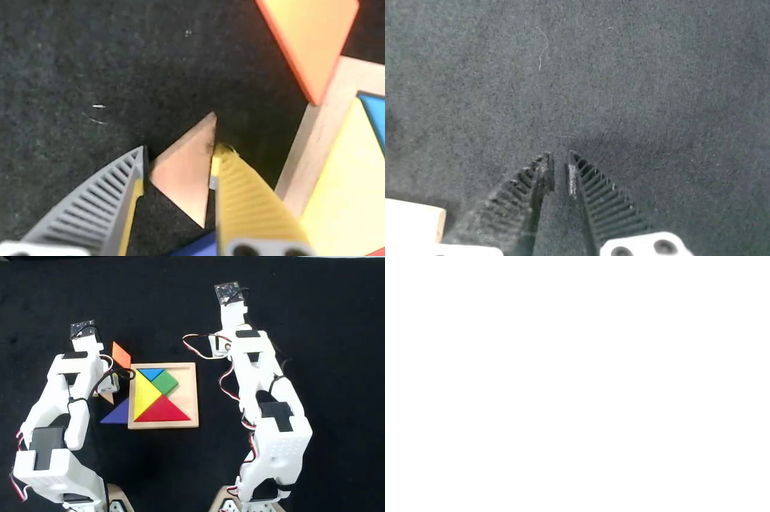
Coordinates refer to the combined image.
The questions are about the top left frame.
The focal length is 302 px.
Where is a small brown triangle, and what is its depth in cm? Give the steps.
Position in the image: (189, 174)
Edges: (154, 163), (209, 170)
Size in the image = √((209 − 154)² + (170 − 163)²) = 55 px
Physical size ≈ 2.1 cm
Distance from the camera = focal length × physical size ÷ size in the image = 302 × 2.1 ÷ 55 = 11.5 cm
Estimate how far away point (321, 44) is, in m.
0.099
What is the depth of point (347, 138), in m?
0.110
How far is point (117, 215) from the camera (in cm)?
8.9
